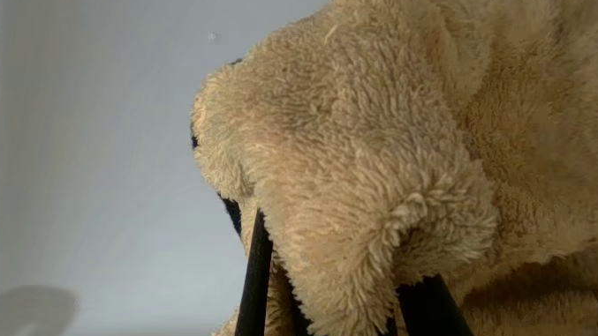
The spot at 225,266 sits 23.3 cm from the camera.
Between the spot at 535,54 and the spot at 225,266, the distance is 14.5 cm.
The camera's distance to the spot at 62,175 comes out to 22.0 cm.
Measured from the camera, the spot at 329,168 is 9.4 cm away.
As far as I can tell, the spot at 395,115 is 9.9 cm from the camera.
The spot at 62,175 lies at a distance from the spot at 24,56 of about 4.9 cm.
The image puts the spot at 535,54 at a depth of 13.7 cm.
